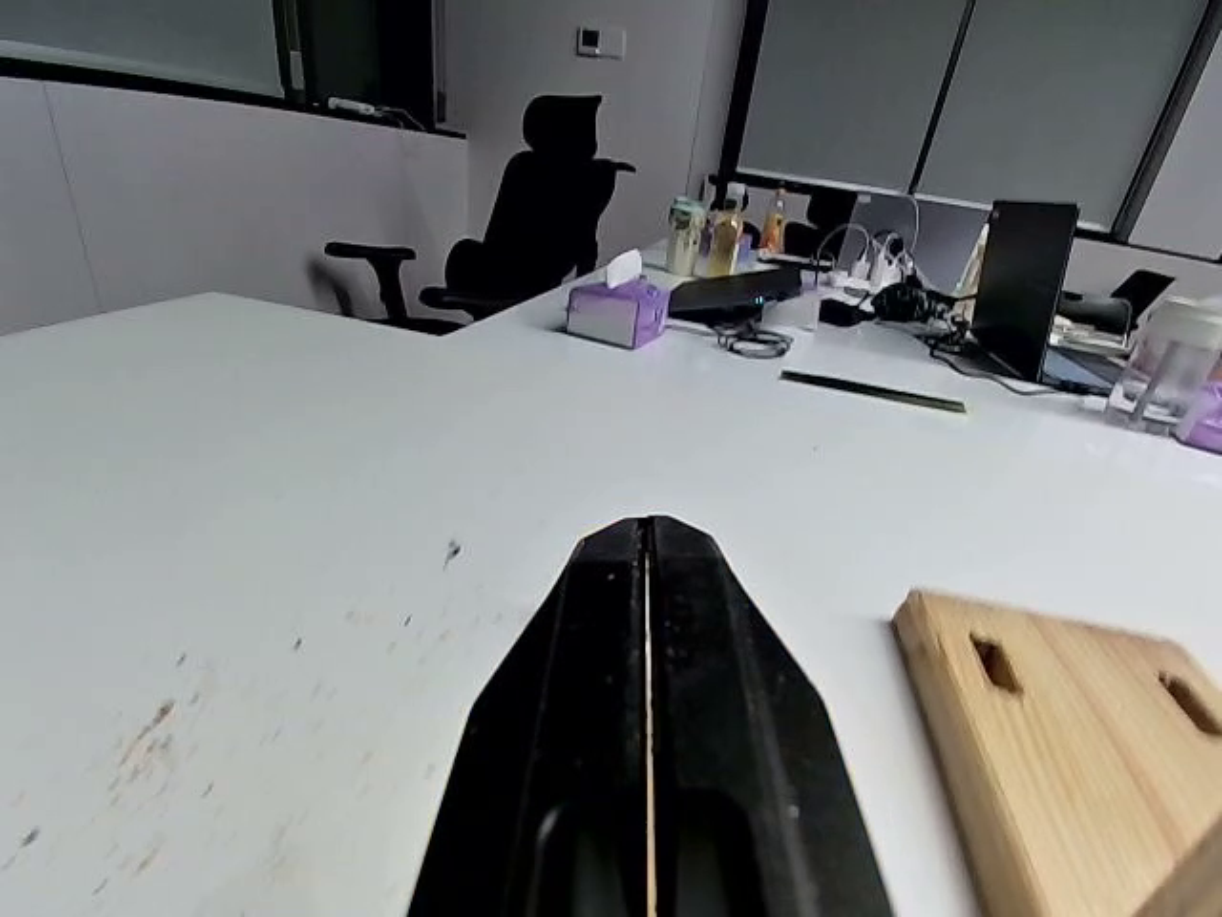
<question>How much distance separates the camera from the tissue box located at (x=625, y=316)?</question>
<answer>67.6 centimetres</answer>
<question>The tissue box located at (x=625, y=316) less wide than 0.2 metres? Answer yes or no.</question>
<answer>yes</answer>
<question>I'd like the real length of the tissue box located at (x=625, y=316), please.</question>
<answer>12.6 centimetres</answer>
